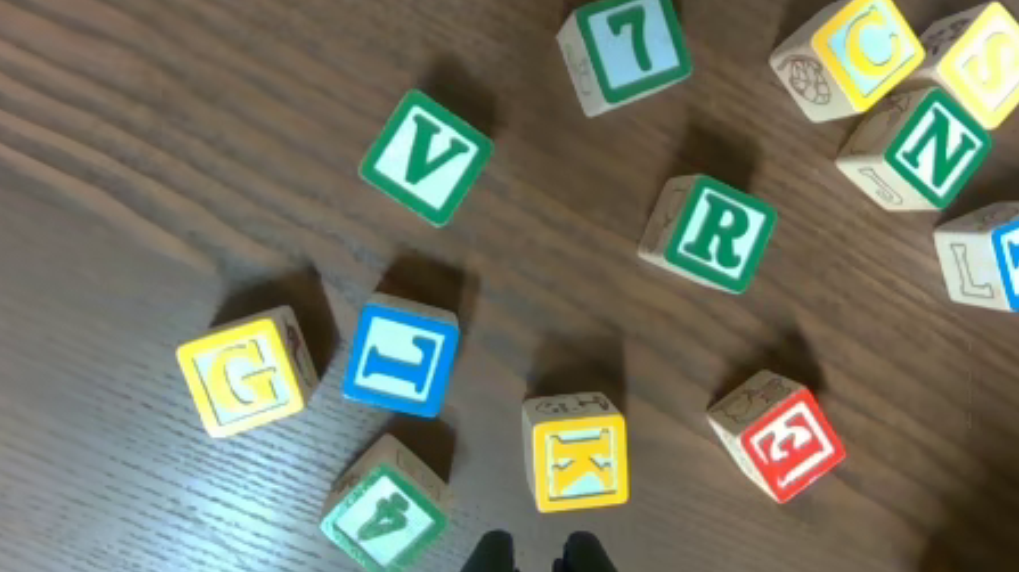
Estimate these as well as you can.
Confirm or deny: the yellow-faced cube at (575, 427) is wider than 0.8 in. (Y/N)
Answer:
Y
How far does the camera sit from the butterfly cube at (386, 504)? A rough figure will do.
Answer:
9 in
